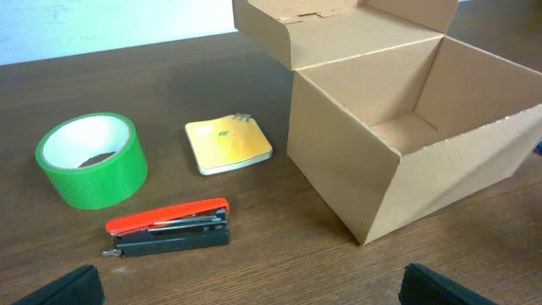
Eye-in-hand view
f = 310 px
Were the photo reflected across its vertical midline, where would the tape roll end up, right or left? right
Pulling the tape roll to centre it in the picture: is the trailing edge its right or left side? left
